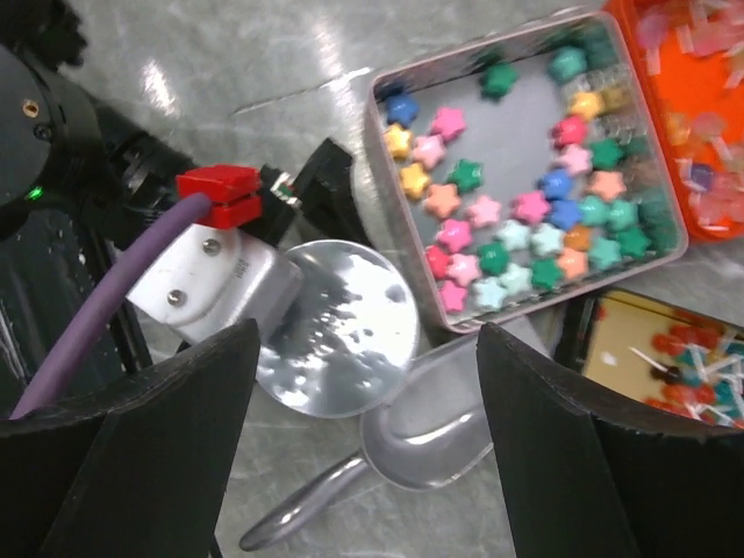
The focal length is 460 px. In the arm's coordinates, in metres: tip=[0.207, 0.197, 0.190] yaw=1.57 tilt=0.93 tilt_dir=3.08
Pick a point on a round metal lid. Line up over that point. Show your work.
Round metal lid: pixel (342, 349)
Going straight down, the gripper lands at: (359, 323)
Error right in the image ≈ -0.008 m
Error up in the image ≈ -0.013 m
Image right, in the arm's axes = (cos(yaw), sin(yaw)) = (cos(1.57), sin(1.57)) = (0.001, 1.000)
Image up, in the arm's axes = (-sin(yaw), cos(yaw)) = (-1.000, 0.001)
Move = error right × image right + error up × image up = -0.008 × (0.001, 1.000) + (-0.013) × (-1.000, 0.001) = (0.013, -0.008) m
New position = tip + move = (0.207, 0.197) + (0.013, -0.008) = (0.220, 0.189) m
Distance to move = √(0.013² + (-0.008)²) = 0.015 m
Lined up before moving (within 0.02 m)? 0.015 < 0.02, so yes
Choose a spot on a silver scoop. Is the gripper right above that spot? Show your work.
Silver scoop: pixel (424, 436)
Going straight down, the gripper lands at: (359, 323)
Error right in the image ≈ 0.049 m
Error up in the image ≈ -0.087 m
Image right, in the arm's axes = (cos(yaw), sin(yaw)) = (cos(1.57), sin(1.57)) = (0.001, 1.000)
Image up, in the arm's axes = (-sin(yaw), cos(yaw)) = (-1.000, 0.001)
Move = error right × image right + error up × image up = 0.049 × (0.001, 1.000) + (-0.087) × (-1.000, 0.001) = (0.087, 0.049) m
New position = tip + move = (0.207, 0.197) + (0.087, 0.049) = (0.294, 0.246) m
Distance to move = √(0.087² + 0.049²) = 0.100 m
Lined up (within 0.02 m)? 0.100 ≥ 0.02, so no
